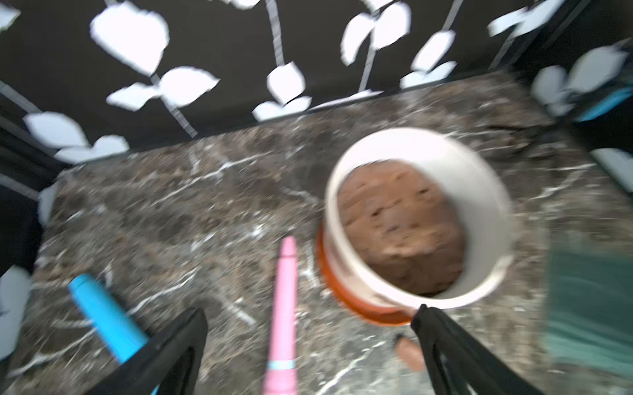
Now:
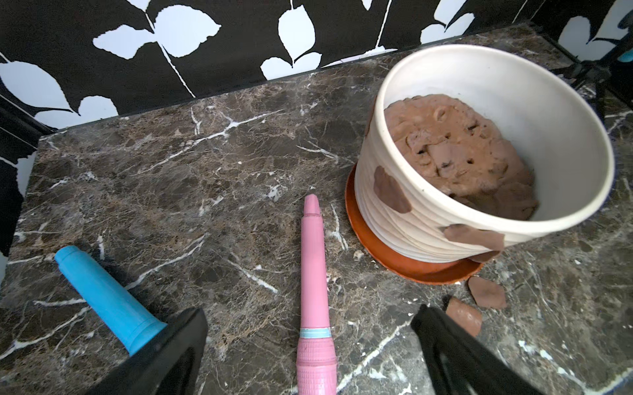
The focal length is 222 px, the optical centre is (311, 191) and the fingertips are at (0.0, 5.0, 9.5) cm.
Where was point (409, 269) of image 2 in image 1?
[366, 310]
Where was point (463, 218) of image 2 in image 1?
[381, 293]
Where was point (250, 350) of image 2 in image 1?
[227, 374]
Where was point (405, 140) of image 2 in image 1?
[362, 203]
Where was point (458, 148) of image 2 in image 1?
[405, 213]
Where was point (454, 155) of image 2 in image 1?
[401, 220]
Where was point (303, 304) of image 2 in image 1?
[271, 338]
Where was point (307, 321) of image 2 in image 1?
[273, 354]
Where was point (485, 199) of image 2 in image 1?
[423, 261]
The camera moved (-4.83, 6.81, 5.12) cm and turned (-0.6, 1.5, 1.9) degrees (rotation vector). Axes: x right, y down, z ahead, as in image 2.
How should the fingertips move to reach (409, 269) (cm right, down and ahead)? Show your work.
Match in image 1: (366, 310)
Lens distortion: small
With the camera's turn undone = (366, 310) rotated by (0.6, -1.5, -1.9) degrees = (363, 305)
Parallax in x = 363 - 409 = -46 px
Pixels from centre = 363 - 311 = 52 px
Depth = (focal length * move right - pixels from centre * move ahead) / parallax = (222 * (-4.83) - 52 * 5.12) / (-46) = (-1072.26 - 266.24) / (-46) = -1338.5 / (-46) = 29.1 cm
Right of the camera ≈ 13.0 cm
Down from the camera ≈ 9.6 cm
Offset = (right, down, depth) - fingertips = (13.0, 9.6, 29.1) - (0.0, 5.0, 9.5) = (13.0, 4.6, 19.6) cm
Between the fingers? no
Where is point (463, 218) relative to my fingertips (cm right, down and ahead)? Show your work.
Match in image 1: (381, 293)
Lens distortion: small
With the camera's turn undone = (381, 293) rotated by (0.6, -1.5, -1.9) degrees = (378, 287)
Parallax in x = 378 - 463 = -85 px
Pixels from centre = 378 - 311 = 67 px
Depth = (focal length * move right - pixels from centre * move ahead) / parallax = (222 * (-4.83) - 67 * 5.12) / (-85) = (-1072.26 - 343.04) / (-85) = -1415.3 / (-85) = 16.7 cm
Right of the camera = (x - centre x) * depth / focal length = (463 - 311) * 16.7 / 222 = 11.4 cm
Down from the camera = (y - centre y) * depth / focal length = (218 - 191) * 16.7 / 222 = 2.0 cm
Offset = (right, down, depth) - fingertips = (11.4, 2.0, 16.7) - (0.0, 5.0, 9.5) = (11.4, -3.0, 7.2) cm
Between the fingers? no
